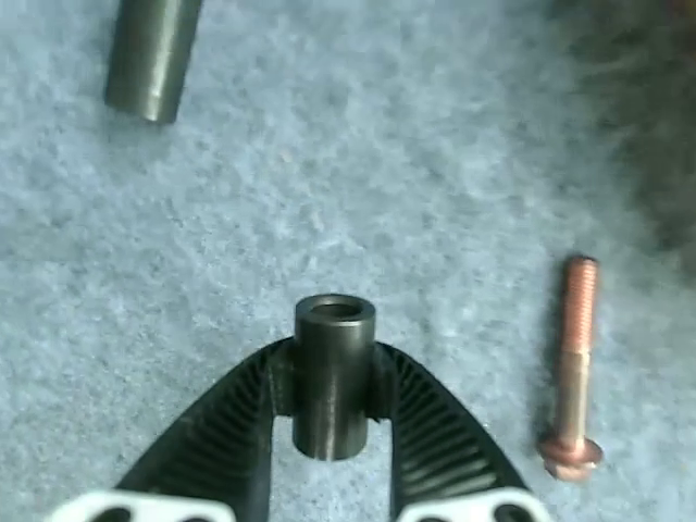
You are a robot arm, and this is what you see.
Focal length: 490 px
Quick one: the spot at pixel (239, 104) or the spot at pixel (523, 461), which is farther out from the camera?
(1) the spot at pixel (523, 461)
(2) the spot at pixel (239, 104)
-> 1
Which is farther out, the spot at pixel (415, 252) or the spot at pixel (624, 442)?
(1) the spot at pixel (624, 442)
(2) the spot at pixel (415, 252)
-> 1
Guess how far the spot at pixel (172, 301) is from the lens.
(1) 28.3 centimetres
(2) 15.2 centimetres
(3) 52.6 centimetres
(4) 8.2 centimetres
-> 2
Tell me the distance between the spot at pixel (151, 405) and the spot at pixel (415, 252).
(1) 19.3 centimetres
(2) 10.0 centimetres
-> 2
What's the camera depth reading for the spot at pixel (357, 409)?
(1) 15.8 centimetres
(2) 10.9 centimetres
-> 2
